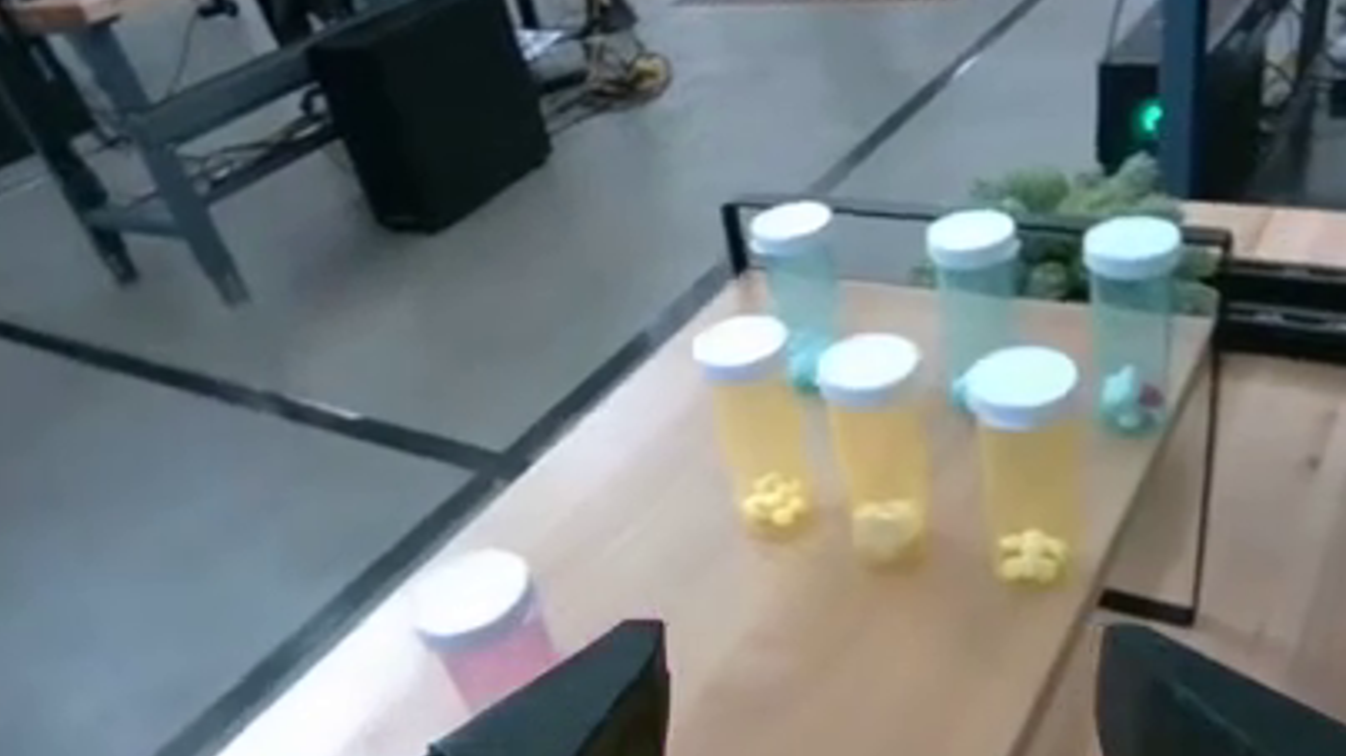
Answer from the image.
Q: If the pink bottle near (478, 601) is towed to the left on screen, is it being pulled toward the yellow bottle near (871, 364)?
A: No.
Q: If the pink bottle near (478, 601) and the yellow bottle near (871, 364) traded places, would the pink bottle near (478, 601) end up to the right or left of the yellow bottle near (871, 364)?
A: Right.
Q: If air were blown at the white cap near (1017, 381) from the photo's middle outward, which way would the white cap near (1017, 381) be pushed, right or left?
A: Right.
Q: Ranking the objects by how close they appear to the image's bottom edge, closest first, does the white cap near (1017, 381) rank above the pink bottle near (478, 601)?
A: No.
